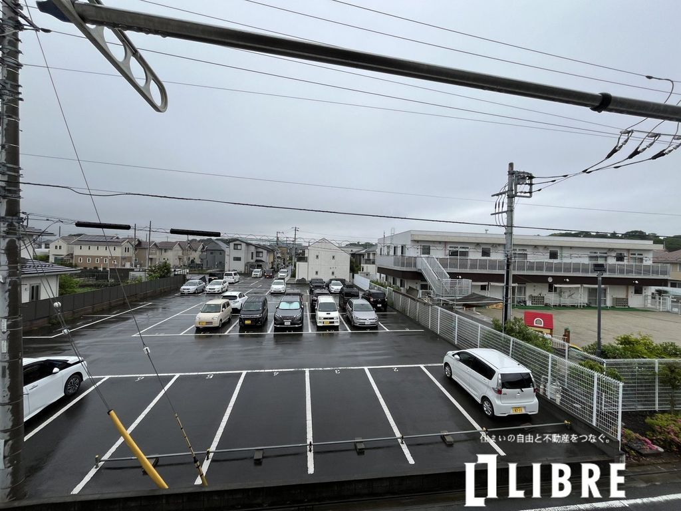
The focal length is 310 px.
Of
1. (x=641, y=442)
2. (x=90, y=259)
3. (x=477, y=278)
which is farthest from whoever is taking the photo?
(x=90, y=259)

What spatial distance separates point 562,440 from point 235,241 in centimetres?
5857

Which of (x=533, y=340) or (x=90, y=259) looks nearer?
(x=533, y=340)

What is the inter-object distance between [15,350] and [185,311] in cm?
1766

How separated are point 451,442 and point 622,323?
20.7 m

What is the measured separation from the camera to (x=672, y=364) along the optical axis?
755cm

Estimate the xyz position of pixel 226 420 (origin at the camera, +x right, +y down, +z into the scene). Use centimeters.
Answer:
(-265, 383, 722)

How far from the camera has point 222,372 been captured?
33.2 ft

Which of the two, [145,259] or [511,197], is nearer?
[511,197]

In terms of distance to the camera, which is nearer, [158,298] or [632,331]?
[632,331]

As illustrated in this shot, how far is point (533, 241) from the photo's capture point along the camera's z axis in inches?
1061

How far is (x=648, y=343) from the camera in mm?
9219

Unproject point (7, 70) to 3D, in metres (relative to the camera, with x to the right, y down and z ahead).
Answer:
(-4.75, -2.64, 4.43)

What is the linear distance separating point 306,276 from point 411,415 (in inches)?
1527

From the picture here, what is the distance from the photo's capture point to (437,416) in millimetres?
7480

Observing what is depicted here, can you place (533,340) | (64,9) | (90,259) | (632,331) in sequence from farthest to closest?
(90,259) > (632,331) > (533,340) > (64,9)

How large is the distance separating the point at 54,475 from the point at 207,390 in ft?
11.9

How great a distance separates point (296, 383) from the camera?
930cm

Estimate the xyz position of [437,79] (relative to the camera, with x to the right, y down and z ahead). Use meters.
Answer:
(1.08, -1.95, 3.43)

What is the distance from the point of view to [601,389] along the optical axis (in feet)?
22.1

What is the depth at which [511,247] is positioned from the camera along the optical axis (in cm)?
1149

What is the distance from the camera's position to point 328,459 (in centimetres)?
581

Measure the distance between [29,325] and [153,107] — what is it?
18.0 m
